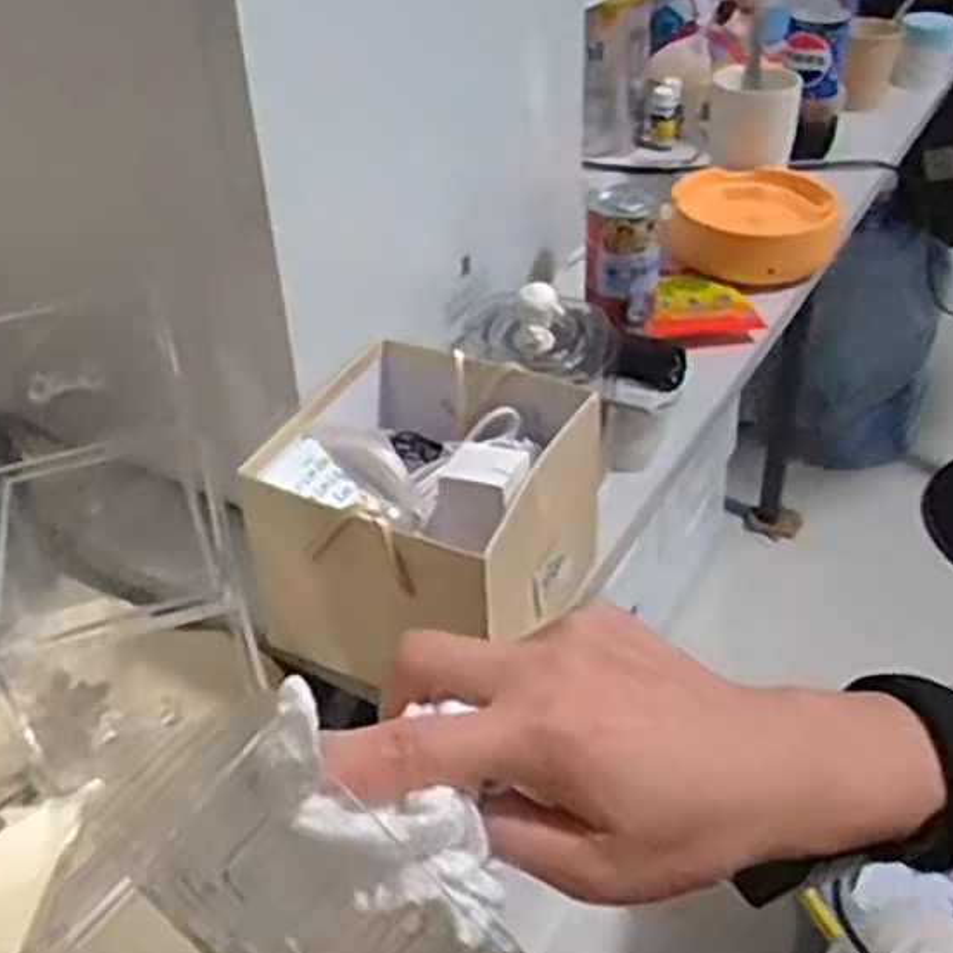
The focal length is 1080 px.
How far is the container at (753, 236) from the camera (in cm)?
92.1
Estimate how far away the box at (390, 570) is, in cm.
56.5
